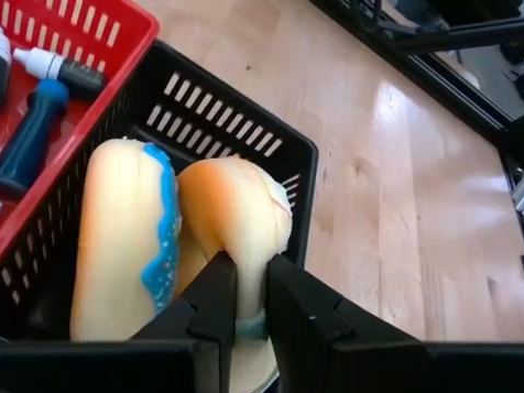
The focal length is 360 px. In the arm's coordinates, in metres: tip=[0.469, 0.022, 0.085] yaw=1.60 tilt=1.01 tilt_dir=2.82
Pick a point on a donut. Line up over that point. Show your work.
Donut: at (227, 238)
Going straight down, the gripper lands at: (246, 263)
Gap right in the image ≈ -0.012 m
Gap up in the image ≈ 0.002 m
Image right, in the arm's axes = (cos(yaw), sin(yaw)) = (cos(1.60), sin(1.60)) = (-0.029, 1.000)
Image up, in the arm's axes = (-sin(yaw), cos(yaw)) = (-1.000, -0.029)
Move = gap right × image right + gap up × image up = -0.012 × (-0.029, 1.000) + 0.002 × (-1.000, -0.029) = (-0.002, -0.012) m
New position = tip + move = (0.469, 0.022) + (-0.002, -0.012) = (0.467, 0.010) m
Length of the move = √((-0.002)² + (-0.012)²) = 0.012 m
Lined up to begin with (within 0.02 m)? 0.012 < 0.02, so yes
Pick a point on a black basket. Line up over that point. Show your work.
Black basket: at (221, 121)
Going straight down, the gripper lands at: (246, 263)
Gap right in the image ≈ 0.016 m, ignoring height (the point only appears left of the landing spot because of the viewpoint)
Gap up in the image ≈ 0.104 m
Image right, in the arm's axes = (cos(yaw), sin(yaw)) = (cos(1.60), sin(1.60)) = (-0.029, 1.000)
Image up, in the arm's axes = (-sin(yaw), cos(yaw)) = (-1.000, -0.029)
Move = gap right × image right + gap up × image up = 0.016 × (-0.029, 1.000) + 0.104 × (-1.000, -0.029) = (-0.104, 0.013) m
New position = tip + move = (0.469, 0.022) + (-0.104, 0.013) = (0.365, 0.035) m
Length of the move = √((-0.104)² + 0.013²) = 0.105 m
Lined up to begin with (within 0.02 m)? 0.105 ≥ 0.02, so no
